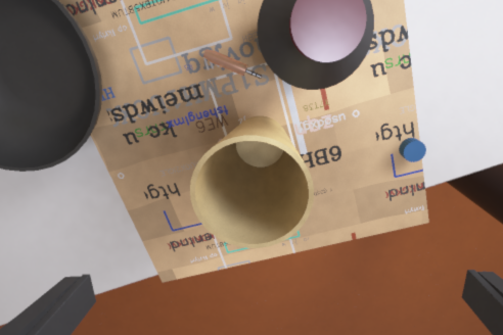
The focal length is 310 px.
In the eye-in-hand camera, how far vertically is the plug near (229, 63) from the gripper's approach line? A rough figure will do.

up: 7cm

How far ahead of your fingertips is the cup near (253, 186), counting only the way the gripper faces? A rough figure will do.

roughly 16cm

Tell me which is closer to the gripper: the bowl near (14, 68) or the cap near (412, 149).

the cap

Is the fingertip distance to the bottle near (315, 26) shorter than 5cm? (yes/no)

no

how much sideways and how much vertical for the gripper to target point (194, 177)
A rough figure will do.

left: 5cm; up: 0cm

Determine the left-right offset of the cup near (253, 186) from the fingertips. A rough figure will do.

left: 2cm

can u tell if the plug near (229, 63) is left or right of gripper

left

